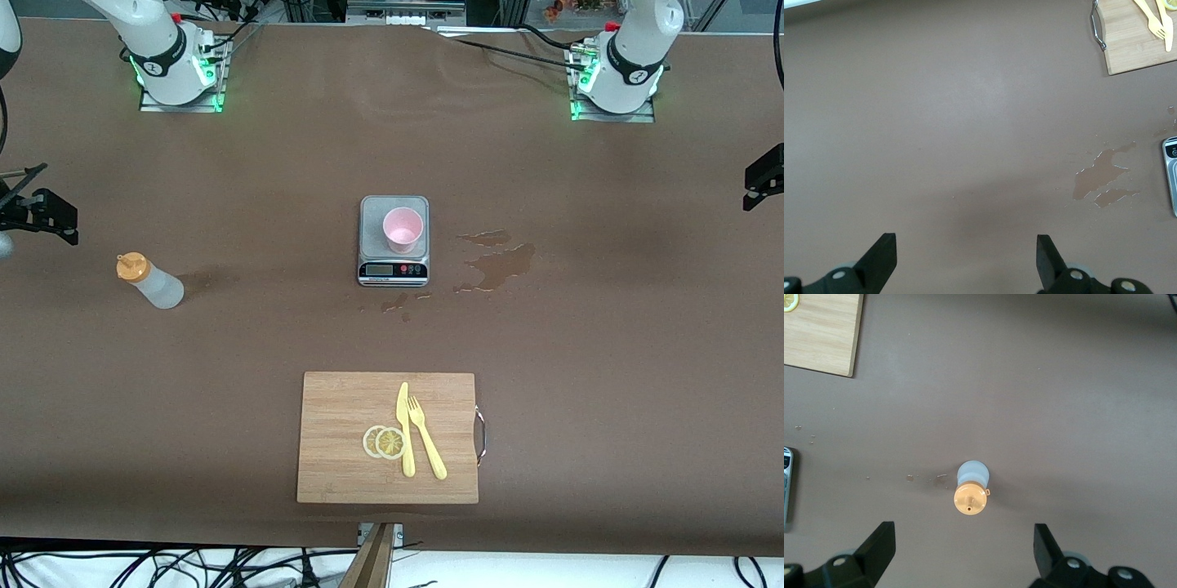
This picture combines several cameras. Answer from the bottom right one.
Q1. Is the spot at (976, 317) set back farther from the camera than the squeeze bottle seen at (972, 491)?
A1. Yes

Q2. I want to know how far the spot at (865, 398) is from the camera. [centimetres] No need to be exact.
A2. Approx. 52 centimetres

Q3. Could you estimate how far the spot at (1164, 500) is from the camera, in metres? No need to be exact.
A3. Approx. 0.55 metres

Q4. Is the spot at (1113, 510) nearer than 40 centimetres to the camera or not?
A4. No

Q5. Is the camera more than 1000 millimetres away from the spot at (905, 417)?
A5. No

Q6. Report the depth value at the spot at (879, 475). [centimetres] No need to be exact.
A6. Approx. 54 centimetres

